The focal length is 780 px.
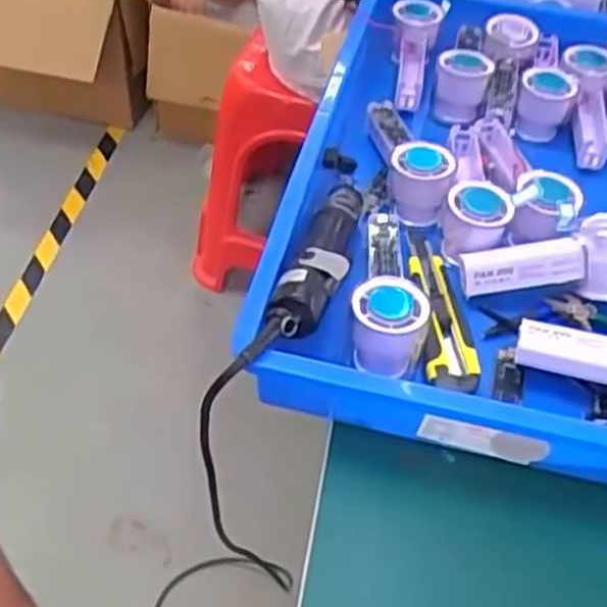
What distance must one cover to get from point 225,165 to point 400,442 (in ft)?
3.85

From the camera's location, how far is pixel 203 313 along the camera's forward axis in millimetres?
1796

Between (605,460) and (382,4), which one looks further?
(382,4)

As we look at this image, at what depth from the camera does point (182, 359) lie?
1812 mm

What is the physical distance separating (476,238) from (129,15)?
5.515 feet

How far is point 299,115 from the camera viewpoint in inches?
55.49

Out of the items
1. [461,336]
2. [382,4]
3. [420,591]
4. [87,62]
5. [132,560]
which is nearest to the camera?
[420,591]

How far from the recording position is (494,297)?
2.096ft

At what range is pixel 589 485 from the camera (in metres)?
0.54

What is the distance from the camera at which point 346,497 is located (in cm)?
54.4

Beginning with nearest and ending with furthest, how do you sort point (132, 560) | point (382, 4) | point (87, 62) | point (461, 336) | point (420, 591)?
point (420, 591)
point (461, 336)
point (382, 4)
point (132, 560)
point (87, 62)

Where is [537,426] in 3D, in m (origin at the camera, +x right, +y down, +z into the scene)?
(0.148, 0.078, 0.494)

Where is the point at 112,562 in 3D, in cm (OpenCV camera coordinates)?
(-31.0, 42.1, 129.6)

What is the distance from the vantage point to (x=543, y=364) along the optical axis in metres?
0.58

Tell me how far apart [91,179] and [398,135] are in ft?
4.86

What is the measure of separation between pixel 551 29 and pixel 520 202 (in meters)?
0.34

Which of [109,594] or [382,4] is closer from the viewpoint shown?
[382,4]

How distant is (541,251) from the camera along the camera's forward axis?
635mm

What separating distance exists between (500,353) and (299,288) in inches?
7.00

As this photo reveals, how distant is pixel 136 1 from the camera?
6.563 feet

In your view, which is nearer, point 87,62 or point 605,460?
point 605,460

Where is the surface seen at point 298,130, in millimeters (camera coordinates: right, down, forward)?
(-9, -316, 1408)

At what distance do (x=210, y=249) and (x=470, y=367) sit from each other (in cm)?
125.8
